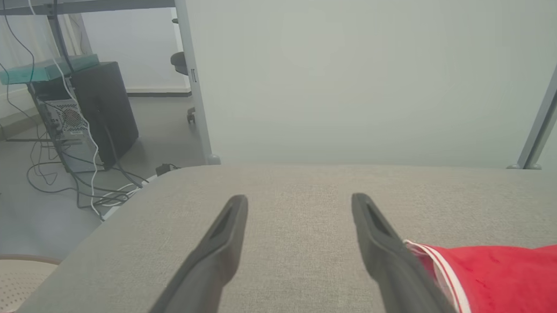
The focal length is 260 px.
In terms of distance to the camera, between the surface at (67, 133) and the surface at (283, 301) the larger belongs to the surface at (67, 133).
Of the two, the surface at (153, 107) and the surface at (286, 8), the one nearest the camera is the surface at (286, 8).
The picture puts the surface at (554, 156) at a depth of 0.709 m.
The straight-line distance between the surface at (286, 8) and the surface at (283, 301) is 0.680 m.
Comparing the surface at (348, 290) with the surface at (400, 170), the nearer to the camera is the surface at (348, 290).
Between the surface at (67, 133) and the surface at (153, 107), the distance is 1.430 m.
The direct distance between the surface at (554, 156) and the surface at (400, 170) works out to 0.682 m.
